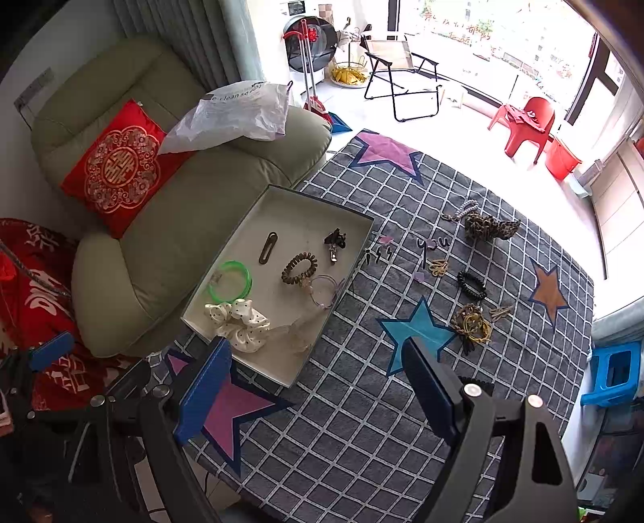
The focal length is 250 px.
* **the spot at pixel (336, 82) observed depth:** 67.0 in
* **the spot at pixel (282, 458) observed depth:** 11.5 in
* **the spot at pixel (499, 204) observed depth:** 17.2 in
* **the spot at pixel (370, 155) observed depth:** 20.0 in
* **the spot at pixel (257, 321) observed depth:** 13.9 in
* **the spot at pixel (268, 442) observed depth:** 11.9 in
